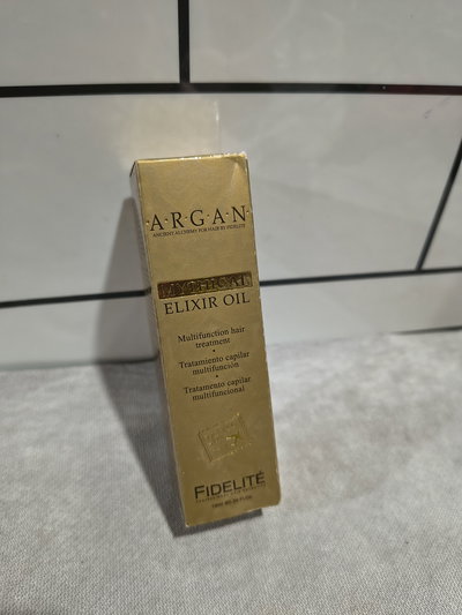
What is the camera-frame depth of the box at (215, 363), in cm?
13.9
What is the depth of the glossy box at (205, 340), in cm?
13.9
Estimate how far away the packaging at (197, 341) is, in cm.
13.9
